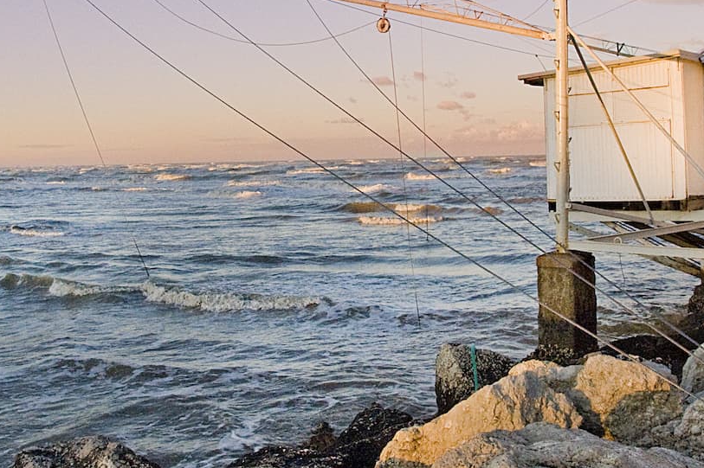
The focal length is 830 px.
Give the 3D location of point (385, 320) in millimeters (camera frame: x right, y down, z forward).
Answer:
(801, 2011, 20109)

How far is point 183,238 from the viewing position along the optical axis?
1524 inches

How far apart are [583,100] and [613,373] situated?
11.5 m

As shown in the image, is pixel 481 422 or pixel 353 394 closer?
pixel 481 422

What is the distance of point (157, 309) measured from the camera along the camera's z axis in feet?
73.3

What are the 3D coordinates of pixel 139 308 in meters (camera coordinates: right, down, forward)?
(-5.71, 1.94, 22.48)

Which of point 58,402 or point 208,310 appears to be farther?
point 208,310

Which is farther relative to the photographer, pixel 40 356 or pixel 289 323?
pixel 289 323

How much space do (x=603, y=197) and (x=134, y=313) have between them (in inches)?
476

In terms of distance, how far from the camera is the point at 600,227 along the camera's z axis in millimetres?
28982

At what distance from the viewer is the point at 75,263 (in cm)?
3074

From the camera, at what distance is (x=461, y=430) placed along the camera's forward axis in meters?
7.61

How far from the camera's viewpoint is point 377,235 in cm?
3894

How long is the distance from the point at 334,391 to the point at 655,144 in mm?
8821

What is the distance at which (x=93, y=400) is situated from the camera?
13973 mm

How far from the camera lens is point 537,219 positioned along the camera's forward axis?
44353mm

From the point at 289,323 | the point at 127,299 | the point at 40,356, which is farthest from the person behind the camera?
the point at 127,299

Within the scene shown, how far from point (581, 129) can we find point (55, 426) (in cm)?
1242

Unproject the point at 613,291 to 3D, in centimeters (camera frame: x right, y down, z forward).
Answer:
(699, 149, 2246)

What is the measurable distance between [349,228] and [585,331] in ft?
102

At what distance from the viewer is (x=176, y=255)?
32.8 metres

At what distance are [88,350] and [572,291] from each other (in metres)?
10.2

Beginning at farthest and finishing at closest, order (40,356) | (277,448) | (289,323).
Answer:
1. (289,323)
2. (40,356)
3. (277,448)
